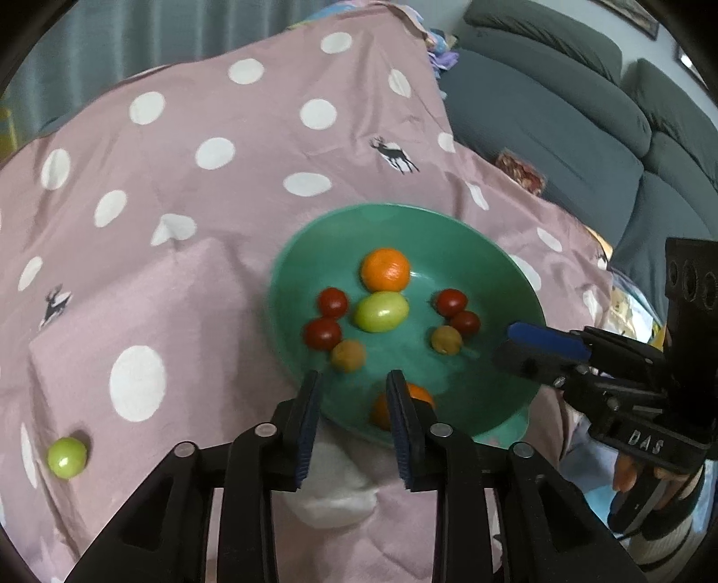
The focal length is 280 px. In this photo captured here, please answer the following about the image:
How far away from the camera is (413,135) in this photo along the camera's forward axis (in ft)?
1.557

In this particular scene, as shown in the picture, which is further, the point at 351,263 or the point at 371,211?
the point at 351,263

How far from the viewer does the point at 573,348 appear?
128 mm

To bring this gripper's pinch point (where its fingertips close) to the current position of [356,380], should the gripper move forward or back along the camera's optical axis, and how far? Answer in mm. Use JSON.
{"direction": "forward", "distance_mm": 82}

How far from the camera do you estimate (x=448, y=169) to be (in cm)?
50.3

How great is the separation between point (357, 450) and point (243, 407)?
3.39 inches

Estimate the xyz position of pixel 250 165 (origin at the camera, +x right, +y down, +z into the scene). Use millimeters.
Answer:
(-168, -225, 376)

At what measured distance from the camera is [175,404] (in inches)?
7.04

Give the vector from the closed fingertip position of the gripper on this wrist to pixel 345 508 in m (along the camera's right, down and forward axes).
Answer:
(-0.006, 0.090, 0.007)

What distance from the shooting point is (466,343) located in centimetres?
24.5

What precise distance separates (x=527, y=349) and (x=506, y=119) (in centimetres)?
65.8

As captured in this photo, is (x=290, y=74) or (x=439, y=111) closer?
(x=290, y=74)

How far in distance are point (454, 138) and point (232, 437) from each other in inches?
27.43

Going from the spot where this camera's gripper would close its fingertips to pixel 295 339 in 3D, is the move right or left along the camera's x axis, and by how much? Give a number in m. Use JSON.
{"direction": "left", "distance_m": 0.046}

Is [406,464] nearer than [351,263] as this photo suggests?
Yes

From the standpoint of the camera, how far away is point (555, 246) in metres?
0.441

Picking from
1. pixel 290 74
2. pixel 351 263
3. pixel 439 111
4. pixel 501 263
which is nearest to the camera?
pixel 501 263

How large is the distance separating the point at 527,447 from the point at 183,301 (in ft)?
0.886

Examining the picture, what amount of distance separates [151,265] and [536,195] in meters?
0.677

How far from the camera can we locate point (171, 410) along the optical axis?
0.176 m

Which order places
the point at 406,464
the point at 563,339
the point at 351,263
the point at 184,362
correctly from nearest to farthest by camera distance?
the point at 406,464
the point at 563,339
the point at 184,362
the point at 351,263

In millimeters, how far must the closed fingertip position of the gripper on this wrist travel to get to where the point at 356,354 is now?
78

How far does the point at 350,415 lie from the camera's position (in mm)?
190

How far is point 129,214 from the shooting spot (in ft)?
0.937

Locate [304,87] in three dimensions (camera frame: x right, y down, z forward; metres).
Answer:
(-0.098, -0.417, 0.398)

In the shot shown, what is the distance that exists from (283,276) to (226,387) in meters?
0.094

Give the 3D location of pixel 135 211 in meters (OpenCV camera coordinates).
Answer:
(-0.323, -0.139, 0.290)
